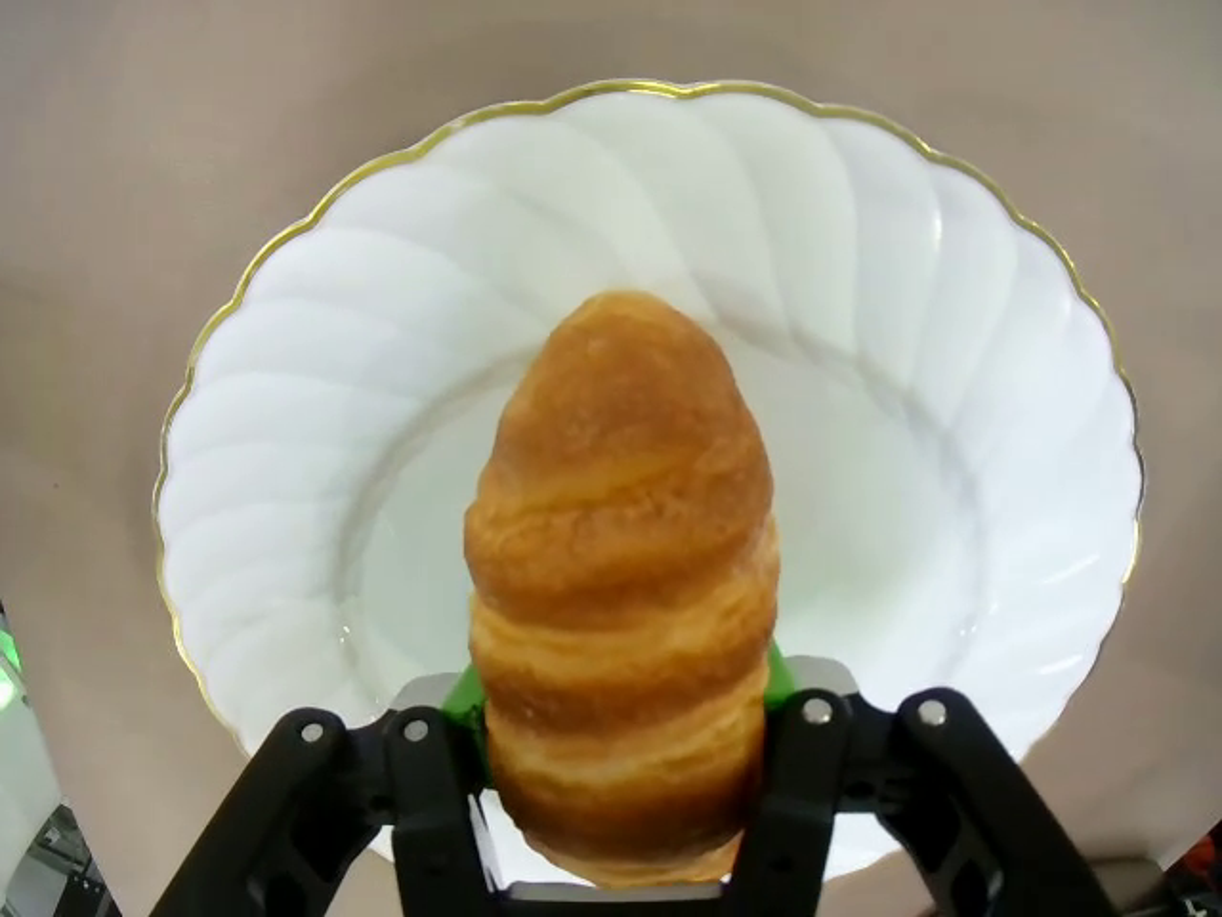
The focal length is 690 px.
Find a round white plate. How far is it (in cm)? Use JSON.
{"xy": [306, 478], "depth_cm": 11.8}
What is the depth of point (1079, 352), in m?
0.10
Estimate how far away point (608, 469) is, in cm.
9.0
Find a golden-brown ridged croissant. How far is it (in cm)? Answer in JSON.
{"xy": [619, 572], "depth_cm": 8.9}
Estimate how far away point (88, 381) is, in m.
0.12
